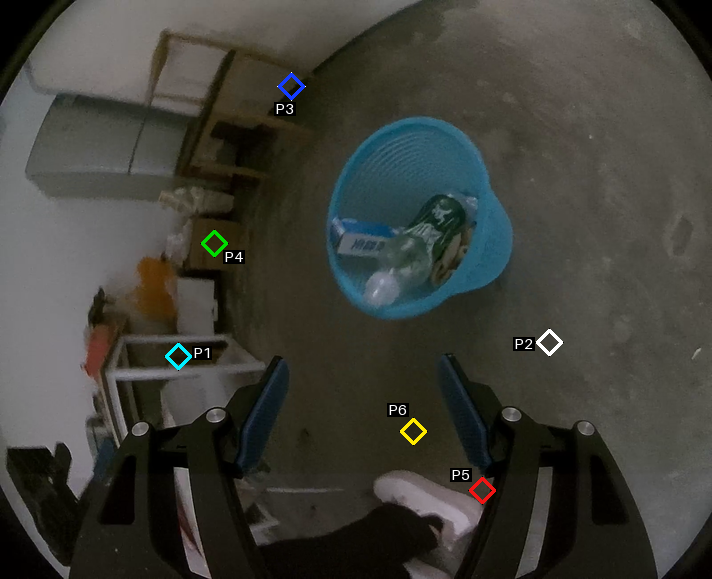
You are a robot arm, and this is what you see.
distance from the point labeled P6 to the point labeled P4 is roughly 1348 mm
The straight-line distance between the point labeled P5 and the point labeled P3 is 1568 mm.
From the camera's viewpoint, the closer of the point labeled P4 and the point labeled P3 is the point labeled P3.
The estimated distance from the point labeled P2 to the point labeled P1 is 1716 mm.
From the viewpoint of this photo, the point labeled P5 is 392 mm away.
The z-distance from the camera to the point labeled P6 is 522 mm.
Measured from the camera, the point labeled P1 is 1322 mm away.
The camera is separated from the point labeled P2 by 350 mm.
